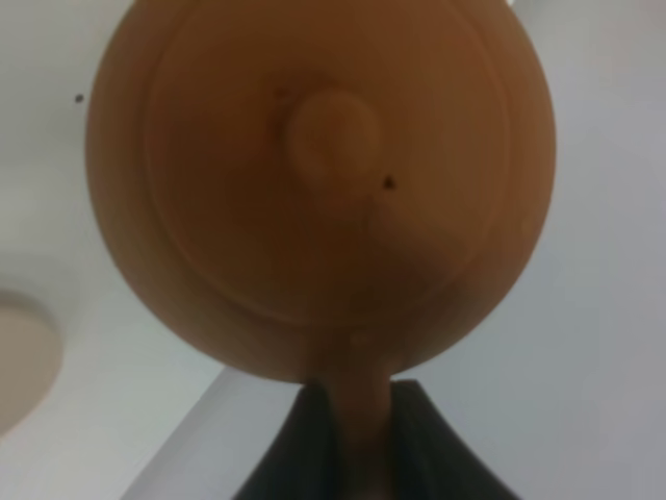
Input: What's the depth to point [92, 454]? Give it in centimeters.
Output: approximately 38.5 cm
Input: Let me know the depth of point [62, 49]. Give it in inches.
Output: approximately 7.6 in
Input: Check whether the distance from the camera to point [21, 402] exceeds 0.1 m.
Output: yes
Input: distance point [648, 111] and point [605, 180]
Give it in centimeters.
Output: approximately 4.4 cm
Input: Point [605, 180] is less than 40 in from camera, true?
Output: yes
